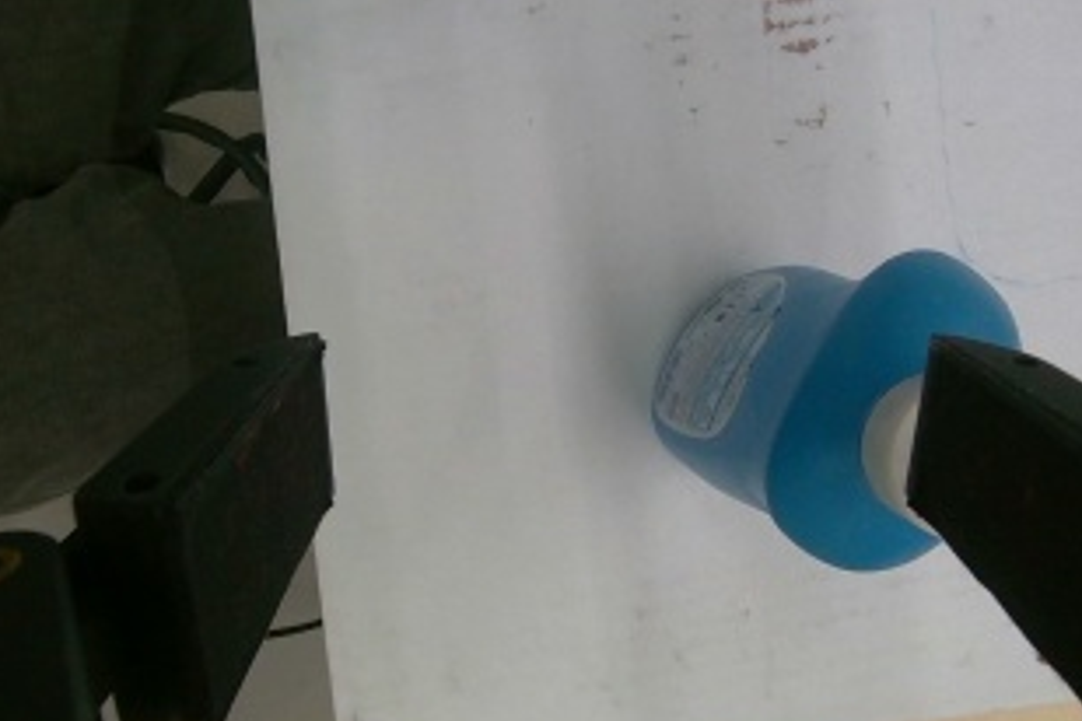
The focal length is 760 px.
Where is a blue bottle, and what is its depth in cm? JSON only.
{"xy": [793, 362], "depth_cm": 19.7}
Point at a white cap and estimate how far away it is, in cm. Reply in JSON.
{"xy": [898, 411], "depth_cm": 15.6}
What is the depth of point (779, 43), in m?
0.340
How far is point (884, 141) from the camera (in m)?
0.343
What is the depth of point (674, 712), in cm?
34.4
